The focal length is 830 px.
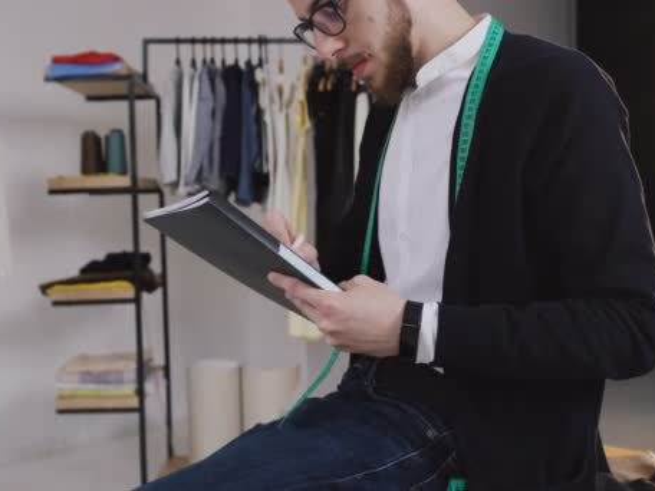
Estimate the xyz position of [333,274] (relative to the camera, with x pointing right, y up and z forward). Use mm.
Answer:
(10, -45, 1269)

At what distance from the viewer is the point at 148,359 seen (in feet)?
10.4

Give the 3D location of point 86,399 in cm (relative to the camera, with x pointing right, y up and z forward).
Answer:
(-85, -55, 297)

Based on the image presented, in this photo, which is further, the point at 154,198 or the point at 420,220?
the point at 154,198

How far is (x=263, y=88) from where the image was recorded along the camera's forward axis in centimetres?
336

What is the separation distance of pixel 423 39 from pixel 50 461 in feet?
9.46

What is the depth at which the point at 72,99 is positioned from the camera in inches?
141

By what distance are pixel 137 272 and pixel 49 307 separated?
0.82m

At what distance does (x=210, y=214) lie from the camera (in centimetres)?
83

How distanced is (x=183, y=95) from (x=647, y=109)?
9.85 ft

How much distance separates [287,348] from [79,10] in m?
1.81

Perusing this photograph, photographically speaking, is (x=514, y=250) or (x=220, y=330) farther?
(x=220, y=330)

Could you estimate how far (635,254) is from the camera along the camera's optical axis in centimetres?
85

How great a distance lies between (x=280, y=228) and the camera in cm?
118

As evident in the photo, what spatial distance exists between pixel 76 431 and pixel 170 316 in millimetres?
668

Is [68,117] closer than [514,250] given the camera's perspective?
No

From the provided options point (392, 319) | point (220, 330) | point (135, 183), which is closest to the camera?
point (392, 319)

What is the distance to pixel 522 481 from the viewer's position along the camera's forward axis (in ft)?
3.00

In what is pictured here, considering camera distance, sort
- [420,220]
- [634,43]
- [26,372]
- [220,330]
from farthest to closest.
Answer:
[634,43] > [220,330] > [26,372] > [420,220]

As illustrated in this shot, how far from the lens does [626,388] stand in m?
4.53

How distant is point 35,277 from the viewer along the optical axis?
11.5 feet

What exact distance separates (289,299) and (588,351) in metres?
0.35

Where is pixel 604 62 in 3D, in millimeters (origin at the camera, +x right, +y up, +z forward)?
(1741, 1154, 5191)
